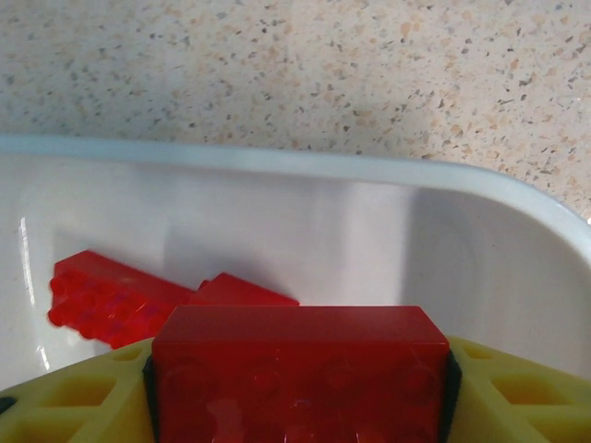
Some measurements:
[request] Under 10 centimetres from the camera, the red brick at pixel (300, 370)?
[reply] Yep.
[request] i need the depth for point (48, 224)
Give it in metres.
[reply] 0.177
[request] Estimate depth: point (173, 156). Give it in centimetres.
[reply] 8.7
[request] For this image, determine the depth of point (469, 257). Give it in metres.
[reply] 0.140
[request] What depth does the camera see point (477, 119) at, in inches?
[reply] 5.1
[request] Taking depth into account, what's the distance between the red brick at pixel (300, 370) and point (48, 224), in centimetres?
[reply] 16.4
